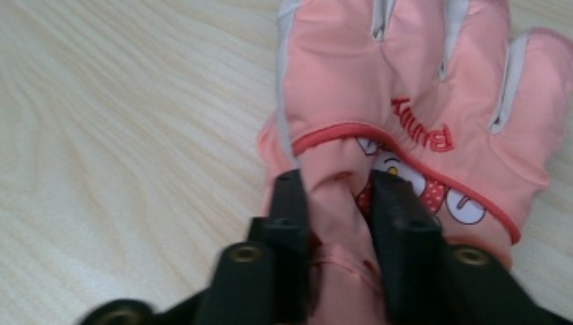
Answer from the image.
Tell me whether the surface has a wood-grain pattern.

Yes, a pale wood grain.

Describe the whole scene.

A pink glove with grey strips between its fingers and red trim lies on a pale wood-grain surface. It has red lettering and a patch with a white cartoon character on it. Two black gripper jaws reach in from the bottom of the view, with part of the glove between them.

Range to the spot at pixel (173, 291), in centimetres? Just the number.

12.8

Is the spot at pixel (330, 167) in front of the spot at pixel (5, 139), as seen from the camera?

yes

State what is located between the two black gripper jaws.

A fold of the pink glove is between the two black gripper jaws.

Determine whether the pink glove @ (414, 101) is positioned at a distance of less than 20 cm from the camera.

yes

